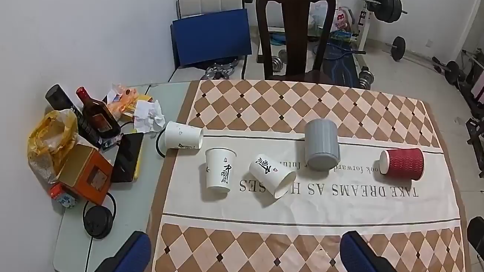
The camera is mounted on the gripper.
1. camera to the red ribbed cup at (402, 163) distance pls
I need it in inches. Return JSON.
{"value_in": 18.8}
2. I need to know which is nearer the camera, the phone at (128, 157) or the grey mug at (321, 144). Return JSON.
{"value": "grey mug"}
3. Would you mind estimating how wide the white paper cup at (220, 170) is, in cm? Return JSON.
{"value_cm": 5.9}
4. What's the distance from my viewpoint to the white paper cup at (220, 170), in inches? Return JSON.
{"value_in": 19.8}
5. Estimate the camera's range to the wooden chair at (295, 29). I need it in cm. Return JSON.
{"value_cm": 101.9}
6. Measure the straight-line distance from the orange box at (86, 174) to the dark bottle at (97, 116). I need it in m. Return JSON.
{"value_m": 0.202}
